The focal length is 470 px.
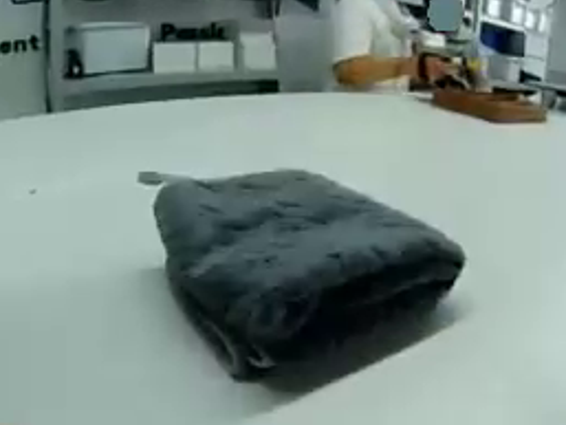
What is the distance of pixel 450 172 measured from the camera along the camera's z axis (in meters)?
0.691

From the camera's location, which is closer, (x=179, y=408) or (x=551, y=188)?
(x=179, y=408)

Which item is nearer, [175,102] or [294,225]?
[294,225]

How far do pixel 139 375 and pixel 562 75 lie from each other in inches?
237.92

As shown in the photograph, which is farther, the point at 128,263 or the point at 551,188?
the point at 551,188

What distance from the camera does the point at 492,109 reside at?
47.84 inches

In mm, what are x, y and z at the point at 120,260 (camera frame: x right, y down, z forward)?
(-141, 41, 386)

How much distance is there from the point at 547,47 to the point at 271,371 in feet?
18.640

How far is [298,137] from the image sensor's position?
0.839m

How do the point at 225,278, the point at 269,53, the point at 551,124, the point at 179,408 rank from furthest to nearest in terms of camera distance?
the point at 269,53
the point at 551,124
the point at 225,278
the point at 179,408

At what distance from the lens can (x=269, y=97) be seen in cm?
129.6

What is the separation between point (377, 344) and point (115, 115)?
90.6 centimetres

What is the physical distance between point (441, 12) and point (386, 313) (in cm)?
236.2

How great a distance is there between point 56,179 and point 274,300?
0.454 m

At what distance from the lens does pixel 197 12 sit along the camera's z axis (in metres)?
2.817

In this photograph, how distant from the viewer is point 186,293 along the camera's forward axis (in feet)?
1.115

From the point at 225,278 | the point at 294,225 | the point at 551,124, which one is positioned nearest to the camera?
the point at 225,278

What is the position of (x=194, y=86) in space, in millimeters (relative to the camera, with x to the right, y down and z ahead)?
(-565, -810, 2894)

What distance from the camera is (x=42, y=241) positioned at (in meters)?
0.410

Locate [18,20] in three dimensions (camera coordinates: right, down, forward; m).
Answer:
(-1.515, -1.118, 2.213)

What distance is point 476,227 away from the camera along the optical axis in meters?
0.493

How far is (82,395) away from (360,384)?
163 mm

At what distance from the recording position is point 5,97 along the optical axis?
232.0cm
